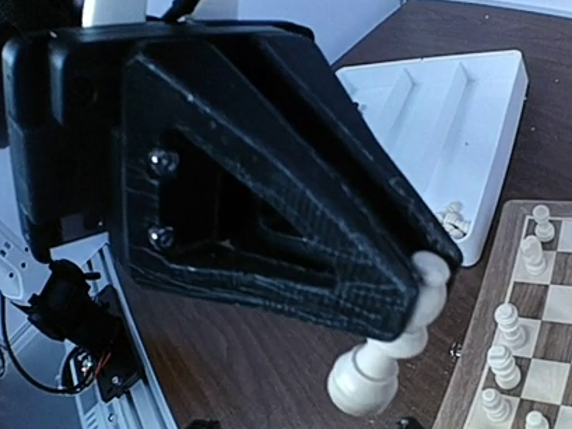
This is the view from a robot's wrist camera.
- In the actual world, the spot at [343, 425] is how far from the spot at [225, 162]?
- 0.339 m or so.
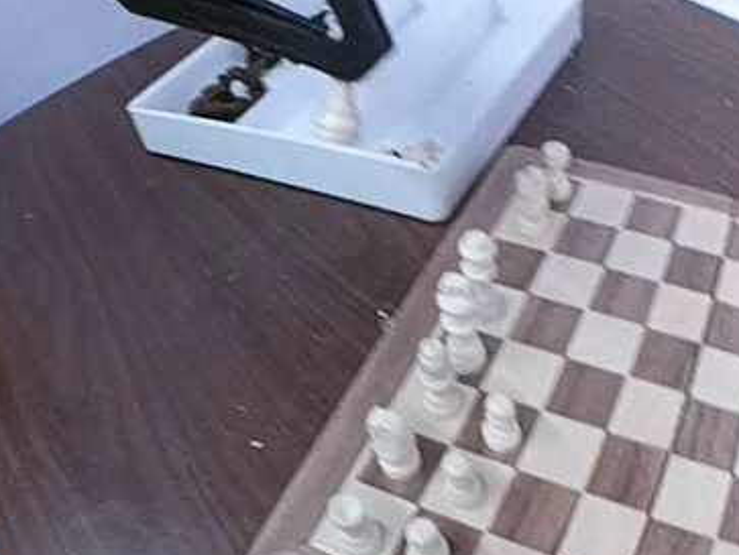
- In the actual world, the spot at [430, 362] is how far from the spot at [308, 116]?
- 0.300 m or so.
